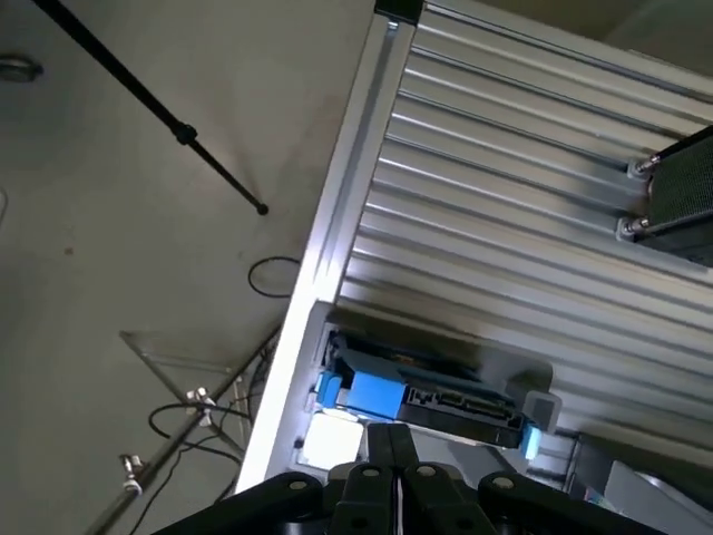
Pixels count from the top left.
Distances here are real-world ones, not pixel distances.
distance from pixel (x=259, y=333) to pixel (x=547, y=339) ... 92.8 cm
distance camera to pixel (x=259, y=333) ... 119.7 cm
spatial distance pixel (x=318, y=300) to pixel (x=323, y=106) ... 97.1 cm
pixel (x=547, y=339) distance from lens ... 38.3 cm
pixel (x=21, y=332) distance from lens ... 117.5 cm
